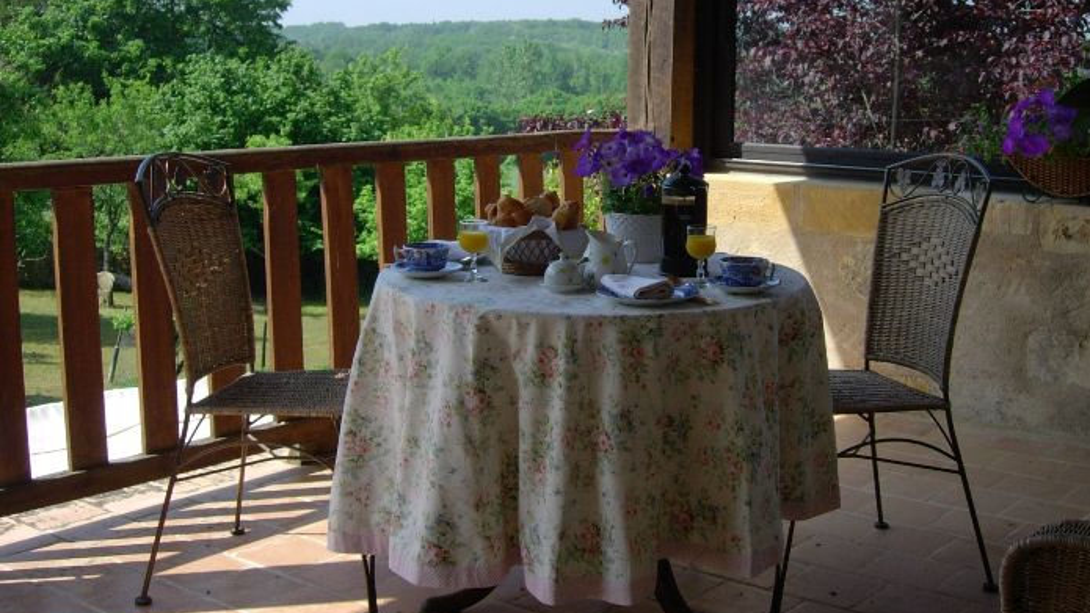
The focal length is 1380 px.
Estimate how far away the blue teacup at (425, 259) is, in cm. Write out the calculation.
Endpoints: (396, 257), (449, 257)
True size ≈ 12.5 cm
Size in the image = 449 - 396 = 53 px
Depth = focal length · true size / size in the image = 1380 · 12.5 / 53 = 325.5 cm
